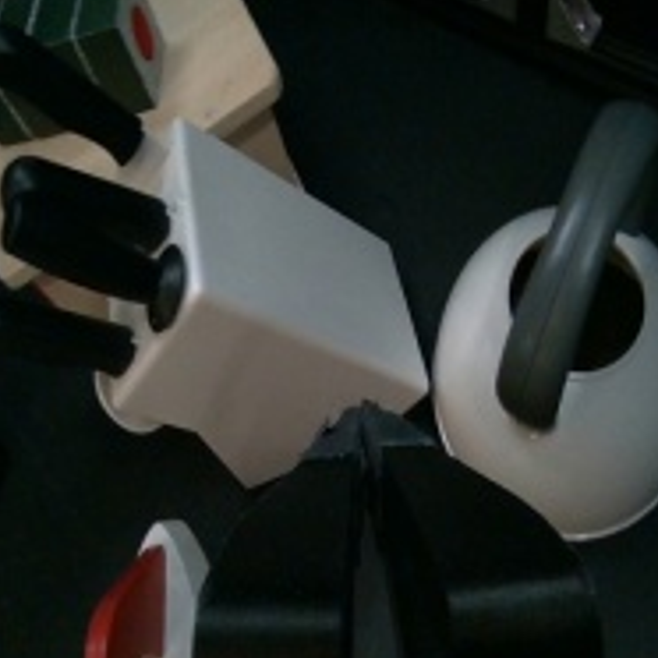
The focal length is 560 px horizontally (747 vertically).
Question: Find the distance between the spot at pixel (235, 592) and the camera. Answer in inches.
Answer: 2.9 in

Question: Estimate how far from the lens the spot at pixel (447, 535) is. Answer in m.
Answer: 0.082 m

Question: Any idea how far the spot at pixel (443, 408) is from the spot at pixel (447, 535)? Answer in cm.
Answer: 18.8 cm

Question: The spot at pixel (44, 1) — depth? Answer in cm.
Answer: 26.3 cm

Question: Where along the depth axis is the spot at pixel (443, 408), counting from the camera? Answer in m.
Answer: 0.266 m

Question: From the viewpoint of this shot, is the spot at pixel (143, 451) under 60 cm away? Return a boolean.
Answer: true

